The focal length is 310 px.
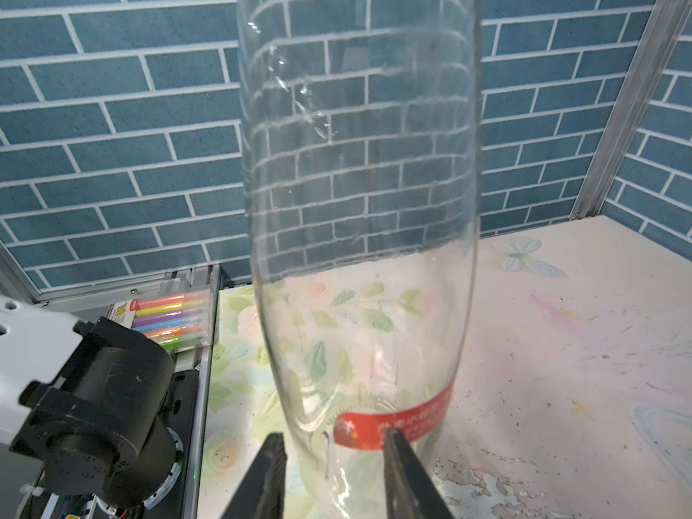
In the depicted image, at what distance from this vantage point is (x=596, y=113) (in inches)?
23.20

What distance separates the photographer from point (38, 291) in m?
0.472

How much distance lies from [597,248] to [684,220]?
0.471 ft

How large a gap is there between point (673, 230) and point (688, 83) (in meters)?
0.215

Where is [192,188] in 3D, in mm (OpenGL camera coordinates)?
(-229, 97, -453)

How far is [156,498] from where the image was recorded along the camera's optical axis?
0.832 feet

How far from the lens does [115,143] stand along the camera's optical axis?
399 millimetres

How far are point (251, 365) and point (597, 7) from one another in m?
0.684

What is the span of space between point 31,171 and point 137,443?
410 millimetres

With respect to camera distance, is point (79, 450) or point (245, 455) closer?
point (79, 450)

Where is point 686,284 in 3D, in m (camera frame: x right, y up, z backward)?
(0.487, -0.033, -0.483)

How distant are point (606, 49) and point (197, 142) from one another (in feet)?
2.124

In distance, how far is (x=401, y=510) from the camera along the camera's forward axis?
0.239 ft

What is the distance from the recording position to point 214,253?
1.698 ft

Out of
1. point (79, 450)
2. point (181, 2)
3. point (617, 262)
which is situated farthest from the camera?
point (617, 262)

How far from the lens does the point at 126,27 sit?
1.139ft

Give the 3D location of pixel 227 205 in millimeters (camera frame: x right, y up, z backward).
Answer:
(-184, 78, -479)

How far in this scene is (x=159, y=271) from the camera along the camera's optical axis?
0.508 m

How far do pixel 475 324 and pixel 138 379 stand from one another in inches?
15.10

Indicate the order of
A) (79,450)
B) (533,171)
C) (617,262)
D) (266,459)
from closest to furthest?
1. (266,459)
2. (79,450)
3. (617,262)
4. (533,171)

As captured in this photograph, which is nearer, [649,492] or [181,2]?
[649,492]

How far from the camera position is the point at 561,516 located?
26.4 cm
